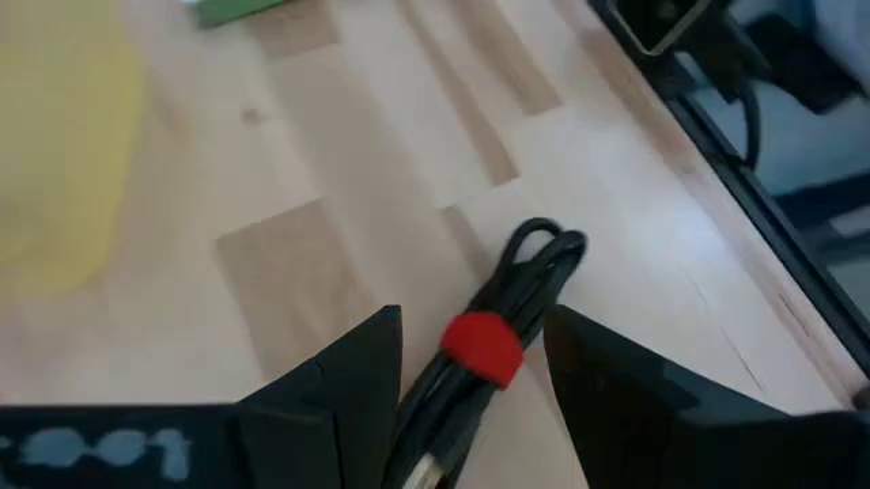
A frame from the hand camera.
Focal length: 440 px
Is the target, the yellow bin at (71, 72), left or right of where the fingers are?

left

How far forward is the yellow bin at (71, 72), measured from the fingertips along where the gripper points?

104 mm

